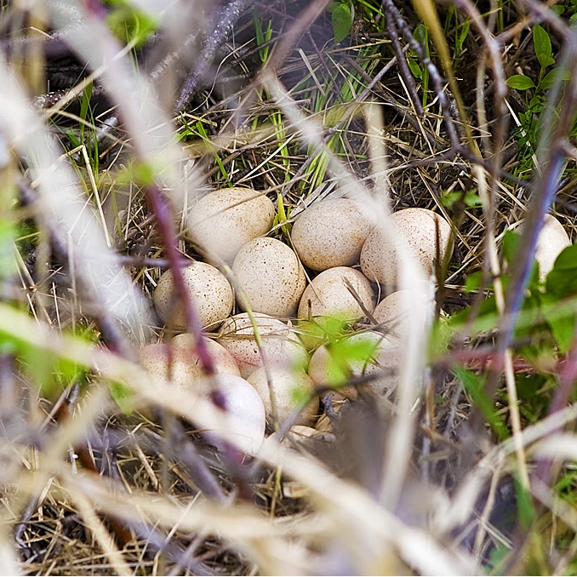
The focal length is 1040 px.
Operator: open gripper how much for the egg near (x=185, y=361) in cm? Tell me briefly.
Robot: Edge to edge, the egg near (x=185, y=361) spans 3.9 cm.
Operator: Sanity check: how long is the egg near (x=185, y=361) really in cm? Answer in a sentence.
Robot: The longest side of the egg near (x=185, y=361) is approximately 7.0 cm.
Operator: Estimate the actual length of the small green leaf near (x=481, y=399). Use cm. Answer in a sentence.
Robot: Physically, the small green leaf near (x=481, y=399) is about 4.7 cm in length.
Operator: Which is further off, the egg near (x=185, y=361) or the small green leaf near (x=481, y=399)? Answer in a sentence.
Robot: As for the egg near (x=185, y=361) and the small green leaf near (x=481, y=399), the farther away is the egg.
